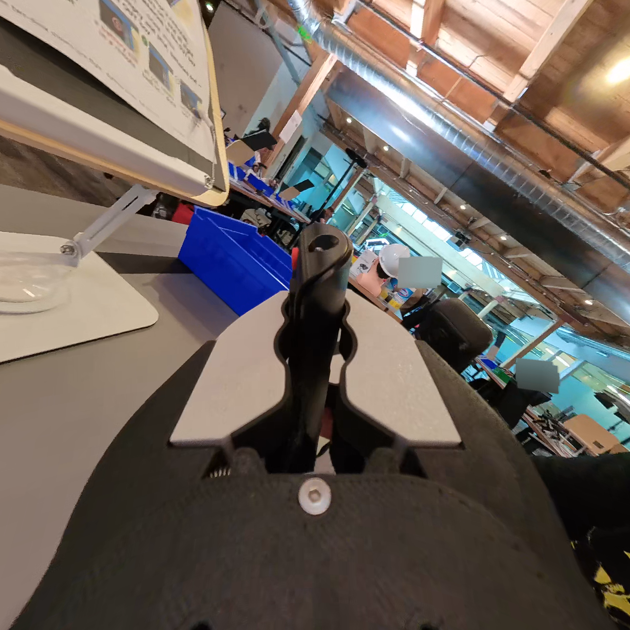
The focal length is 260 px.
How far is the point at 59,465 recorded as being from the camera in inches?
6.75

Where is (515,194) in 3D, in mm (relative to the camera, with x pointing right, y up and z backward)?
(2754, 1651, -3628)

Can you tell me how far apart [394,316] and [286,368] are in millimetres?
1774

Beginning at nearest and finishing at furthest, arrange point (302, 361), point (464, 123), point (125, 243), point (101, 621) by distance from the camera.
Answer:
point (101, 621)
point (302, 361)
point (125, 243)
point (464, 123)

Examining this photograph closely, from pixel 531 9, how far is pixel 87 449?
13.566 ft

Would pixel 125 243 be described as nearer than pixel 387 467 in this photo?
No

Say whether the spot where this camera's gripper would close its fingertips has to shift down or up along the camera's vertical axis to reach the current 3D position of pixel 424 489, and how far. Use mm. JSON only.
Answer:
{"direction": "down", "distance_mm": 43}

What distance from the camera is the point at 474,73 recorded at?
3.293m

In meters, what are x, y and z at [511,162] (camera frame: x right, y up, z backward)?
(2.308, 1.798, -3.111)

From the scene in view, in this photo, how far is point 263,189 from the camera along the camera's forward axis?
3.063m

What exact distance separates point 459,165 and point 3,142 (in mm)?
4743

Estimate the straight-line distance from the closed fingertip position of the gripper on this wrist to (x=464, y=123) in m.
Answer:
4.193

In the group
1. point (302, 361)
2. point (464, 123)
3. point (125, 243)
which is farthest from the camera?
point (464, 123)

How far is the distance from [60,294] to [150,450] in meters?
0.300

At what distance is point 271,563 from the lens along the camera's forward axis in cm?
4.1

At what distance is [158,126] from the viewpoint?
0.235 metres

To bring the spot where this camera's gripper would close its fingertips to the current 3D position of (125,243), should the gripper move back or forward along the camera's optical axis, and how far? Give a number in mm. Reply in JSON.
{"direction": "forward", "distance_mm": 279}

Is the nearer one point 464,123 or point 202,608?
point 202,608

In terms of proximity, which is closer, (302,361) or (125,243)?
(302,361)

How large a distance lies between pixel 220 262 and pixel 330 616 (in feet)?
1.537

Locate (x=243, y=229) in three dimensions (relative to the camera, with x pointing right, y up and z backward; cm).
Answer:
(-16.3, 19.6, -60.7)

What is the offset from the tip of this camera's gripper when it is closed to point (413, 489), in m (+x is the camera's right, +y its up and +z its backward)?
(0.018, -0.043, 0.093)

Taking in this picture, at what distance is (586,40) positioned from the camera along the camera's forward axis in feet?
7.448

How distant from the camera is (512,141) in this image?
3.424 m

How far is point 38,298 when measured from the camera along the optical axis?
0.243 m

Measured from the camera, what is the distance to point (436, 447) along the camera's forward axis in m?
0.061

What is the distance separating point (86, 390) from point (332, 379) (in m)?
0.203
